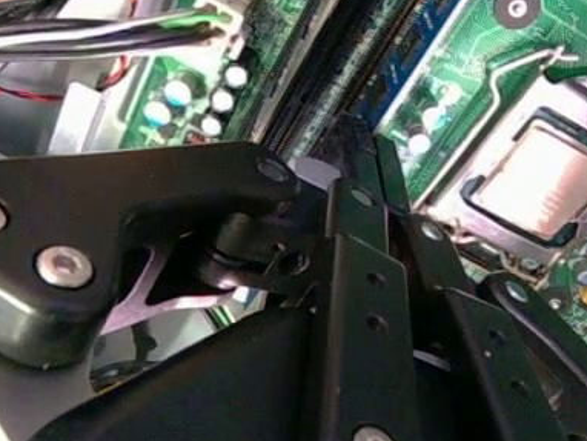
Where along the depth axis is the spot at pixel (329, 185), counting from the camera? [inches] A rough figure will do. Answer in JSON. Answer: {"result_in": 5}
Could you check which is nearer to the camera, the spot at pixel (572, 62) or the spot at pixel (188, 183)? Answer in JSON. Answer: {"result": "spot at pixel (188, 183)"}
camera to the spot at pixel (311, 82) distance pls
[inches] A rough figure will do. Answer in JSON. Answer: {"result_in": 7}
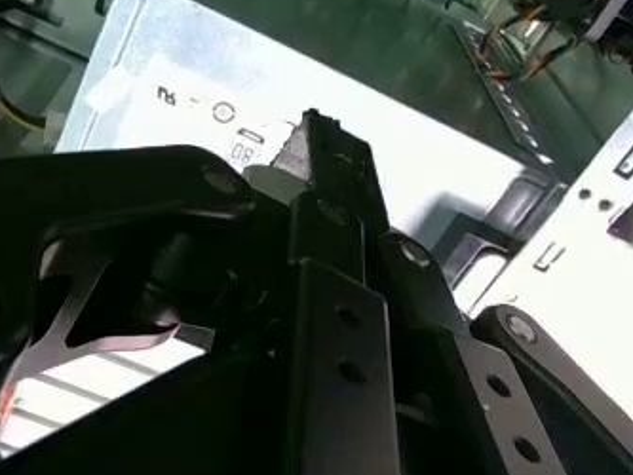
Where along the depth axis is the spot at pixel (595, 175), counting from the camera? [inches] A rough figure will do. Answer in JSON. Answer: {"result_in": 9}
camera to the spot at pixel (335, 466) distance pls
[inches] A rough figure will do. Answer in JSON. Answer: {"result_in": 3}
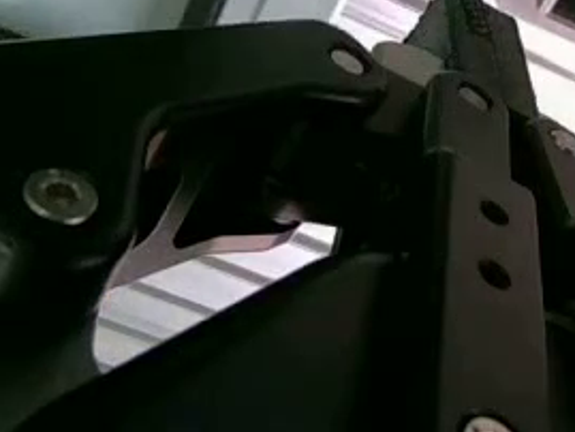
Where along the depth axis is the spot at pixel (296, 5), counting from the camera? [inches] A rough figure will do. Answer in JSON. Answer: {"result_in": 8}
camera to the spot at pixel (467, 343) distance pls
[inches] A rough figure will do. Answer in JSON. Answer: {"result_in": 3}
